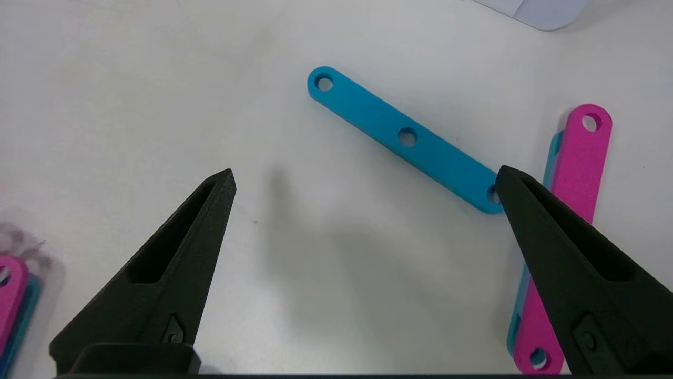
How long is the blue strip at pixel column 433, row 156? [cm] Tell me briefly.
Answer: The longest side of the blue strip at pixel column 433, row 156 is approximately 10.7 centimetres.
How wide should I open the fingers to get around the blue strip at pixel column 433, row 156? [cm] Tell me briefly.
Answer: The blue strip at pixel column 433, row 156 has a width of 1.8 centimetres.
Depth of the pink strip at pixel column 582, row 154 from the viewer? [cm] Tell me briefly.
Answer: The pink strip at pixel column 582, row 154 is at a depth of 16.1 centimetres.
What distance separates the blue strip at pixel column 433, row 156 from the camera? [cm] Tell me briefly.
Answer: Measured from the camera, the blue strip at pixel column 433, row 156 is 16.6 centimetres away.
